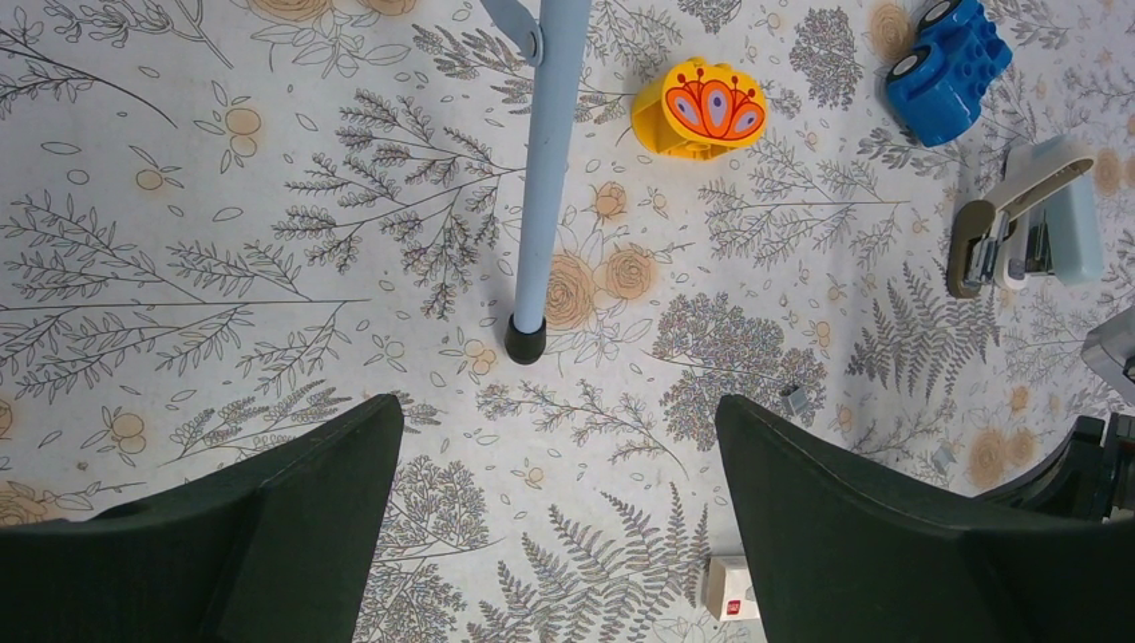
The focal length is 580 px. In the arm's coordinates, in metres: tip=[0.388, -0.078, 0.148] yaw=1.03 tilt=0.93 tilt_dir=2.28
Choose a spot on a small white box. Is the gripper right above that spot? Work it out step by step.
Small white box: at (731, 596)
Spot straight below the gripper: (454, 363)
Error right in the picture: about 0.154 m
Error up in the picture: about -0.135 m
Picture right, in the arm's axes = (cos(yaw), sin(yaw)) = (cos(1.03), sin(1.03)) = (0.515, 0.857)
Picture up, in the arm's axes = (-sin(yaw), cos(yaw)) = (-0.857, 0.515)
Move = error right * picture right + error up * picture up = 0.154 * (0.515, 0.857) + (-0.135) * (-0.857, 0.515) = (0.195, 0.062) m
Target = tip + move = (0.388, -0.078) + (0.195, 0.062) = (0.583, -0.016) m
Distance to move = sqrt(0.195^2 + 0.062^2) = 0.205 m
Lined up (within 0.02 m)? 0.205 >= 0.02, so no
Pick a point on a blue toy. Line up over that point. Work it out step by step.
Blue toy: at (940, 79)
Spot straight below the gripper: (454, 363)
Error right in the picture: about 0.288 m
Error up in the picture: about 0.168 m
Picture right, in the arm's axes = (cos(yaw), sin(yaw)) = (cos(1.03), sin(1.03)) = (0.515, 0.857)
Picture up, in the arm's axes = (-sin(yaw), cos(yaw)) = (-0.857, 0.515)
Move = error right * picture right + error up * picture up = 0.288 * (0.515, 0.857) + 0.168 * (-0.857, 0.515) = (0.004, 0.333) m
Target = tip + move = (0.388, -0.078) + (0.004, 0.333) = (0.392, 0.255) m
Distance to move = sqrt(0.004^2 + 0.333^2) = 0.333 m
Lined up already (within 0.02 m)? 0.333 >= 0.02, so no
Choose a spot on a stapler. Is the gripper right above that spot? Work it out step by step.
Stapler: at (1027, 231)
Spot straight below the gripper: (454, 363)
Error right in the picture: about 0.391 m
Error up in the picture: about 0.083 m
Picture right, in the arm's axes = (cos(yaw), sin(yaw)) = (cos(1.03), sin(1.03)) = (0.515, 0.857)
Picture up, in the arm's axes = (-sin(yaw), cos(yaw)) = (-0.857, 0.515)
Move = error right * picture right + error up * picture up = 0.391 * (0.515, 0.857) + 0.083 * (-0.857, 0.515) = (0.130, 0.378) m
Target = tip + move = (0.388, -0.078) + (0.130, 0.378) = (0.518, 0.300) m
Distance to move = sqrt(0.130^2 + 0.378^2) = 0.400 m
Lined up (within 0.02 m)? 0.400 >= 0.02, so no
